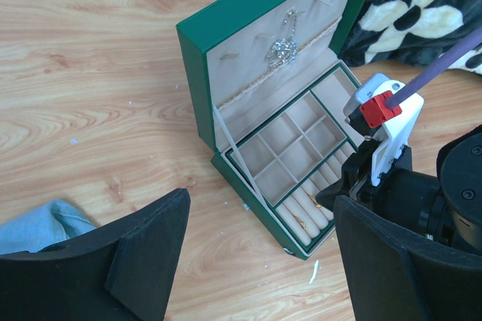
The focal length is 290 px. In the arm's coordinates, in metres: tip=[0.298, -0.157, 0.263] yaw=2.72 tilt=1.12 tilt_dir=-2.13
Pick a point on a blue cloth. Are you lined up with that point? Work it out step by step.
Blue cloth: pixel (55, 222)
Spot straight below the gripper: (212, 217)
Error right in the image ≈ -0.170 m
Error up in the image ≈ -0.012 m
Image right, in the arm's axes = (cos(yaw), sin(yaw)) = (cos(2.72), sin(2.72)) = (-0.912, 0.409)
Image up, in the arm's axes = (-sin(yaw), cos(yaw)) = (-0.409, -0.912)
Move = error right × image right + error up × image up = -0.170 × (-0.912, 0.409) + (-0.012) × (-0.409, -0.912) = (0.160, -0.059) m
Target = tip + move = (0.298, -0.157) + (0.160, -0.059) = (0.458, -0.216) m
Distance to move = √(0.160² + (-0.059)²) = 0.171 m
Lined up (within 0.02 m)? 0.171 ≥ 0.02, so no
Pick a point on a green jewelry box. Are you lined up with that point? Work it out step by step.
Green jewelry box: pixel (274, 85)
Spot straight below the gripper: (212, 217)
Error right in the image ≈ 0.057 m
Error up in the image ≈ 0.158 m
Image right, in the arm's axes = (cos(yaw), sin(yaw)) = (cos(2.72), sin(2.72)) = (-0.912, 0.409)
Image up, in the arm's axes = (-sin(yaw), cos(yaw)) = (-0.409, -0.912)
Move = error right × image right + error up × image up = 0.057 × (-0.912, 0.409) + 0.158 × (-0.409, -0.912) = (-0.117, -0.121) m
Target = tip + move = (0.298, -0.157) + (-0.117, -0.121) = (0.181, -0.278) m
Distance to move = √((-0.117)² + (-0.121)²) = 0.168 m
Lined up (within 0.02 m)? 0.168 ≥ 0.02, so no
